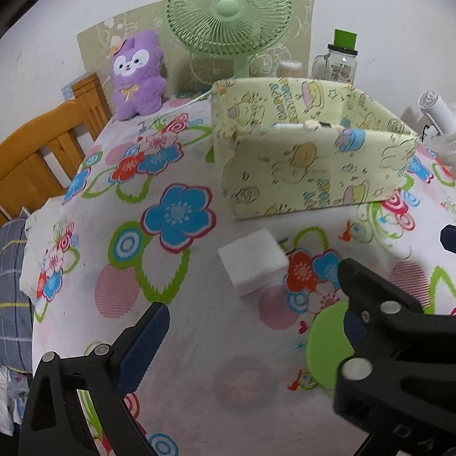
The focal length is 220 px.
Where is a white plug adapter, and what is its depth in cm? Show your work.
Position in the image: (252, 261)
Opposite edges: (228, 274), (281, 248)
Span in the image = sqrt((281 - 228)^2 + (274 - 248)^2) = 59 px
Real span: about 4.6 cm
Distance = focal length * real span / span in the image = 220 * 4.6 / 59 = 17.2 cm
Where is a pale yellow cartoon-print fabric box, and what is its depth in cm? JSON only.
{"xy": [309, 171], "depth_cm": 16.8}
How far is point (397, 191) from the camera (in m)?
0.24
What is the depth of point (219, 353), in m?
0.15
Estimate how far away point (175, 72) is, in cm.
39.8
